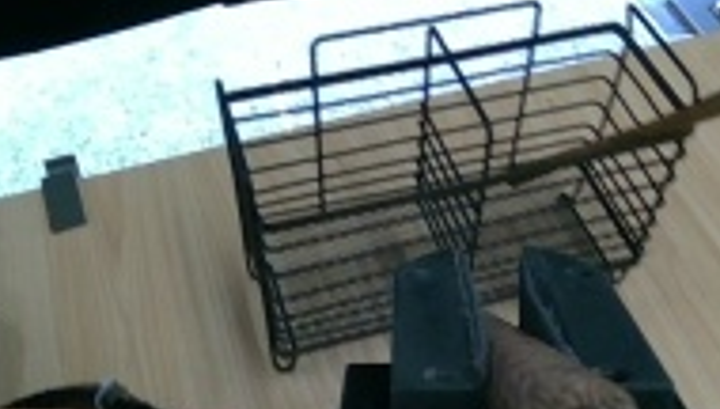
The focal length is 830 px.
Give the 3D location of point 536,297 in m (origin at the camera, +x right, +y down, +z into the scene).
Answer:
(0.022, 0.011, 0.100)

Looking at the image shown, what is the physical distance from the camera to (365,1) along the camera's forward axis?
1.647 metres

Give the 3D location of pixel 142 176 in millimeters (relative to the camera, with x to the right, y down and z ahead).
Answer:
(-134, -17, 525)

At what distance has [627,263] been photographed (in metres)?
0.435

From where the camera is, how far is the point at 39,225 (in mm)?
501

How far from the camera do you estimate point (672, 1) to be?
162.1 cm

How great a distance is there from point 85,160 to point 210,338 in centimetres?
105.1

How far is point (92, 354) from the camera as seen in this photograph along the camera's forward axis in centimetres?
44.2

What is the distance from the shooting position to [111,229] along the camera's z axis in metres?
0.496

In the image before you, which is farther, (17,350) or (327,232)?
(327,232)

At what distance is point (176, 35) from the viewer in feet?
5.263

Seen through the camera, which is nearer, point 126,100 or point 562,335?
point 562,335

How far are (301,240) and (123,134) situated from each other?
1.051m

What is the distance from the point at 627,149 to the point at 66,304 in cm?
30.8

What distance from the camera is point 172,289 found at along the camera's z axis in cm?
46.7

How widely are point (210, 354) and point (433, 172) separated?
174mm

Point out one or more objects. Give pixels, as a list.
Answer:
- basket (452,179)

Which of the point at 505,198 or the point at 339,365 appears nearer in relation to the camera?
the point at 339,365
